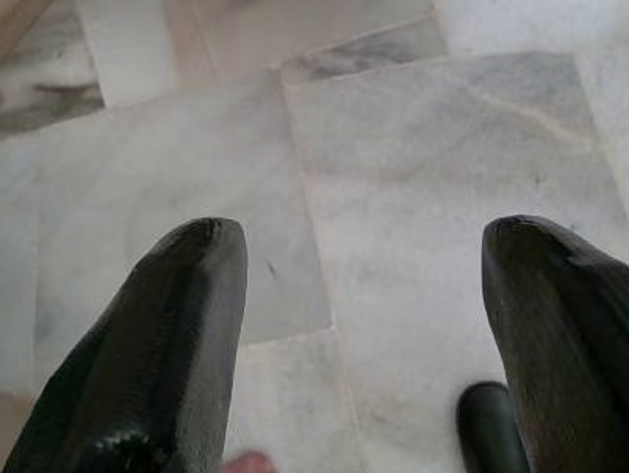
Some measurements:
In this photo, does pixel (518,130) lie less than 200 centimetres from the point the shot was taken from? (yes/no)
yes
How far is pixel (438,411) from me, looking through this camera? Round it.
It's 67 centimetres away.
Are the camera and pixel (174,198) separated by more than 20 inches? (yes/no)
yes
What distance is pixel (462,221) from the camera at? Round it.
About 69 centimetres from the camera.
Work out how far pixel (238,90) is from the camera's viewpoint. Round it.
Around 78 centimetres.
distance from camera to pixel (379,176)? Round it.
72 centimetres.
